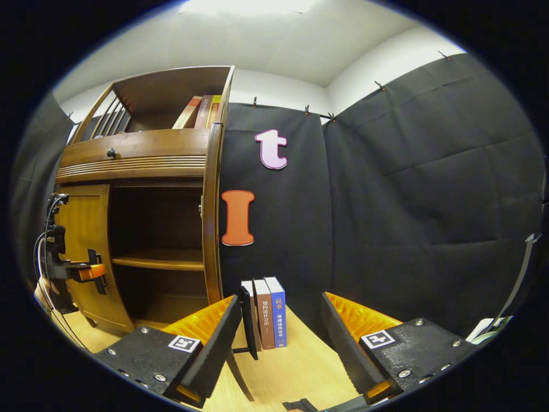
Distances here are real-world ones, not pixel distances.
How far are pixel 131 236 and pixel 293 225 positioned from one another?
0.878m

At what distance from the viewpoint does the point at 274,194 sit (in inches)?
41.87

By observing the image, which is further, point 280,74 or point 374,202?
point 280,74

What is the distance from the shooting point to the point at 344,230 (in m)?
1.015

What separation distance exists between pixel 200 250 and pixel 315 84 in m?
2.983

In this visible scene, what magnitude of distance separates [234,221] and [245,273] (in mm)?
334

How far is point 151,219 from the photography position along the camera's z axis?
0.712m

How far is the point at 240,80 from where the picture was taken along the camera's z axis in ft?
5.984

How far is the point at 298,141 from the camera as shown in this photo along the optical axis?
1.197m

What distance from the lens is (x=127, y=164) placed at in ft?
1.144

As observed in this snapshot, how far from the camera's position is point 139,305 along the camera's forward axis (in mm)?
542

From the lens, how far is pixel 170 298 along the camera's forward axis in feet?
2.258

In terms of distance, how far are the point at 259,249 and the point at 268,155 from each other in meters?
0.643

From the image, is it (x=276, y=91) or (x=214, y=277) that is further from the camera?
(x=276, y=91)

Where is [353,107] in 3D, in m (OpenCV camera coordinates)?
(0.553, -0.789, 1.038)

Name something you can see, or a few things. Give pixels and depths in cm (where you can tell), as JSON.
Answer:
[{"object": "dark bookend", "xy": [249, 323]}, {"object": "wooden table", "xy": [301, 365]}, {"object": "cabinet", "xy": [134, 155], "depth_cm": 35.9}]

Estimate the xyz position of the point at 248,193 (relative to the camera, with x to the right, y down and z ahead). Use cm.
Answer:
(-14.4, -7.8, 100.7)

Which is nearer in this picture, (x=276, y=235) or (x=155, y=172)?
(x=155, y=172)
